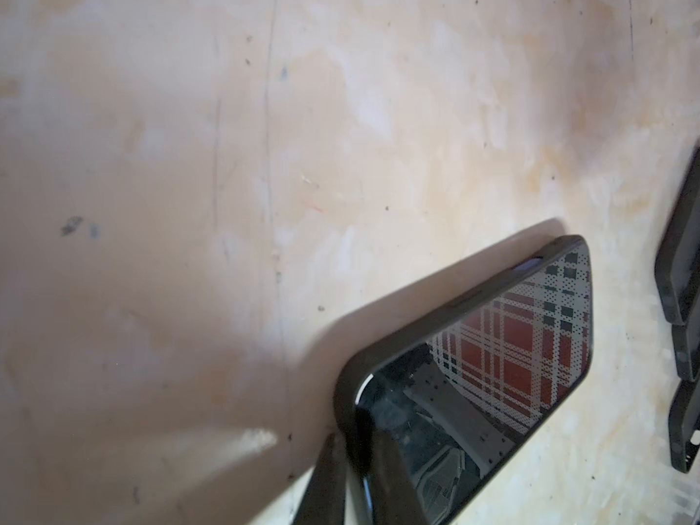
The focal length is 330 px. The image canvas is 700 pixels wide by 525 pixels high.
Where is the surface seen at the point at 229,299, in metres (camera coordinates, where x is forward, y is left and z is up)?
(0.082, 0.030, -0.008)

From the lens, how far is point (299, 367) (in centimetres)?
9.4

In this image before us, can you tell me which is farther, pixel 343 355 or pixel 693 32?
pixel 693 32

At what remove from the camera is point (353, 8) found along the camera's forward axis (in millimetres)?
94

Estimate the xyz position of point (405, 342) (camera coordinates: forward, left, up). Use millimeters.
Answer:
(103, -18, -24)

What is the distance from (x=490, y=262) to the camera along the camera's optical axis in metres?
0.136

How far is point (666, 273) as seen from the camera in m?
0.240

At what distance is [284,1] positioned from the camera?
84 millimetres

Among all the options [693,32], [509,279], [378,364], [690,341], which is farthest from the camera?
[690,341]

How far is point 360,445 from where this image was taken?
95 mm

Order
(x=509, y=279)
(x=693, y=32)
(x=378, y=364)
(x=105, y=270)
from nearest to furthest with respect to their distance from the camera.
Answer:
(x=105, y=270), (x=378, y=364), (x=509, y=279), (x=693, y=32)

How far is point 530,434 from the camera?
14.5 centimetres

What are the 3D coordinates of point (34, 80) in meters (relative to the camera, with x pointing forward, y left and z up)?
(0.062, 0.057, 0.031)

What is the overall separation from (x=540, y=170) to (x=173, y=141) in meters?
0.149

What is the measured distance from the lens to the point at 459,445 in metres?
0.117

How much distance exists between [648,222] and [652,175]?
3.1 cm

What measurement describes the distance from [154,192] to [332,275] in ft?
0.157

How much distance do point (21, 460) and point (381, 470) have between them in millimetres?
72

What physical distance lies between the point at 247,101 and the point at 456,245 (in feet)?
0.275

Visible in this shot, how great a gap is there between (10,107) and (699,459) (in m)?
0.605

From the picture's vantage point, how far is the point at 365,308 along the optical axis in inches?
4.09

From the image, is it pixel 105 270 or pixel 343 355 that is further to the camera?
pixel 343 355
